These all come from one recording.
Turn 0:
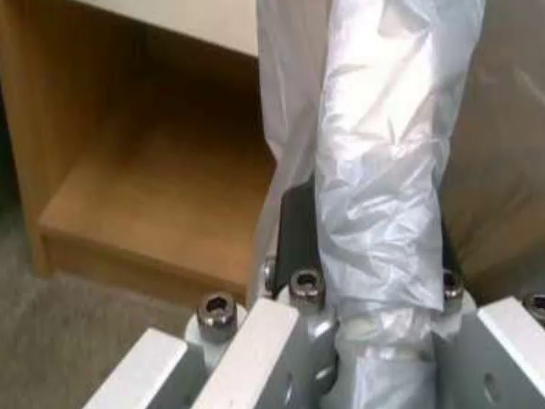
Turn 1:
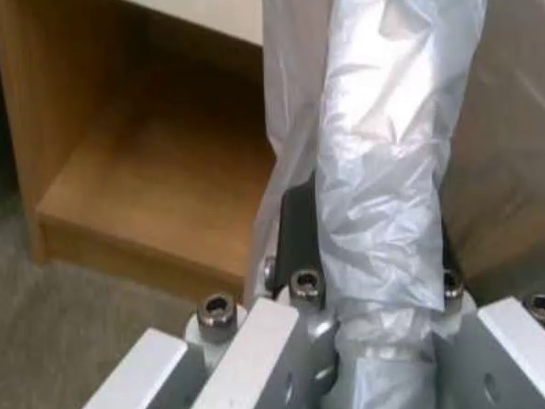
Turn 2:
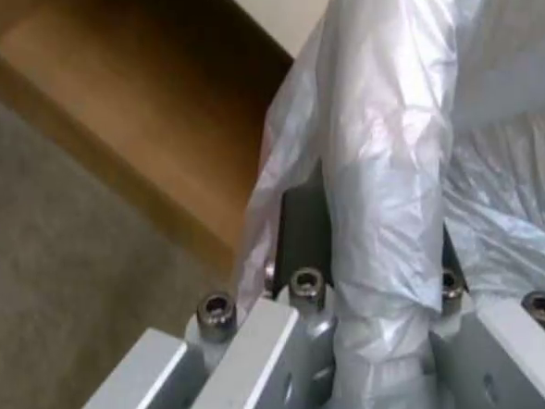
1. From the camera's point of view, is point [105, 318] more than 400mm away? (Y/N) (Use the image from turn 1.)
Y
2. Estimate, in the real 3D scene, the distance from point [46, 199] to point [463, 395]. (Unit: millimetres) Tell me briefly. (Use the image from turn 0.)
Approximately 501mm.
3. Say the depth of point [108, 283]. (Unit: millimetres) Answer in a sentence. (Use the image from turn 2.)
It's roughly 508mm from the lens.
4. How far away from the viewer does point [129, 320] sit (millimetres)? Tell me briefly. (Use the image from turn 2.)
About 505mm from the camera.
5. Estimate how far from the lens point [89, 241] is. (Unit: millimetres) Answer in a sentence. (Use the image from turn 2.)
I'd estimate 514mm.
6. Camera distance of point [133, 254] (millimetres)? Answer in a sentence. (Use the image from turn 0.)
That's 500mm.
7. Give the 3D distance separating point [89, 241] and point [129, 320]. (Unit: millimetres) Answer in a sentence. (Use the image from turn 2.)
They're about 79mm apart.
